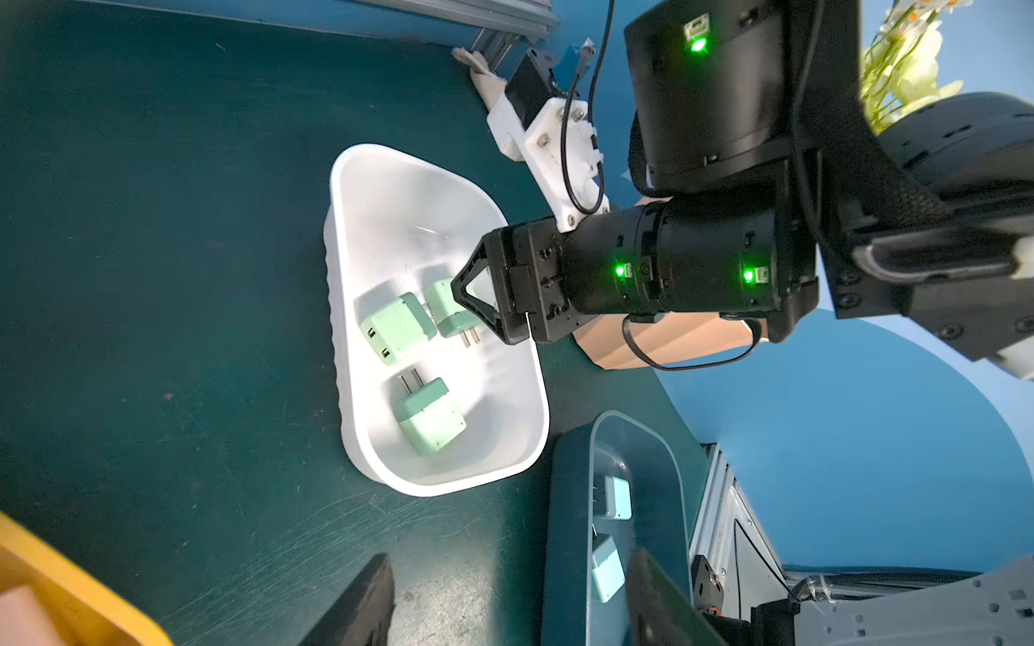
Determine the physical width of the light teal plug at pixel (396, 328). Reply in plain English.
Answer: The width across the light teal plug at pixel (396, 328) works out to 0.048 meters.
